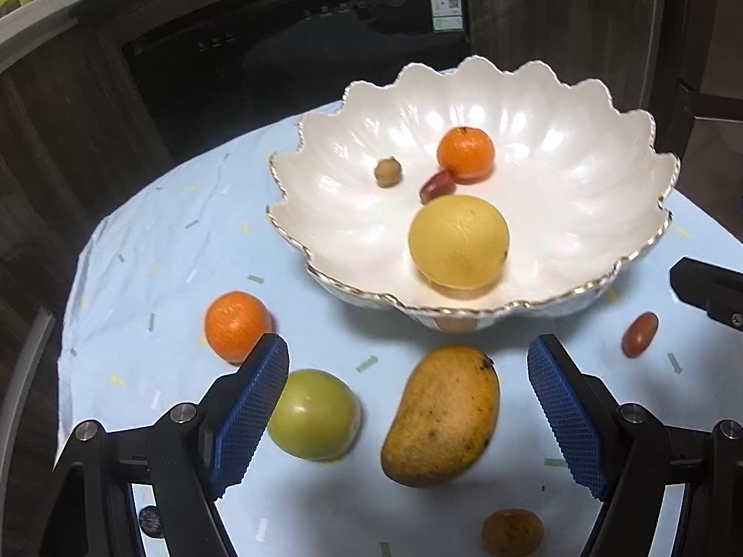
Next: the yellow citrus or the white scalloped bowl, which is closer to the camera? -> The yellow citrus.
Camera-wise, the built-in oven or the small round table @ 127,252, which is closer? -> The small round table is closer.
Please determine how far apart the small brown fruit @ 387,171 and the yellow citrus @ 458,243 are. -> It comes to 0.124 m.
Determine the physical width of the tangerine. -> Just about 0.047 m.
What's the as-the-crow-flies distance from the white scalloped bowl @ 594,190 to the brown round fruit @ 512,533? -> Best guess: 0.241 m.
